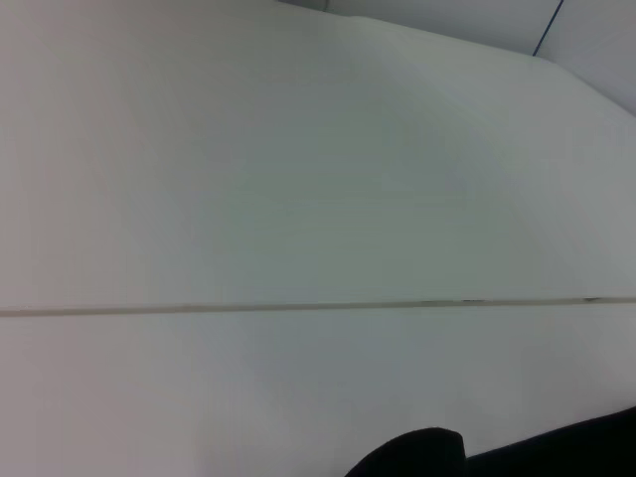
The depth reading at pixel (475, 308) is 0.37m.
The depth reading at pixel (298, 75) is 0.59m.
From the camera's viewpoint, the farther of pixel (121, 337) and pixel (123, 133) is pixel (123, 133).
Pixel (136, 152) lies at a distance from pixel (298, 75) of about 0.25m.
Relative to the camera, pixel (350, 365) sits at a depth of 0.29m.
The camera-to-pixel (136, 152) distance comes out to 0.39m.
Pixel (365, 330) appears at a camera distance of 0.32m.
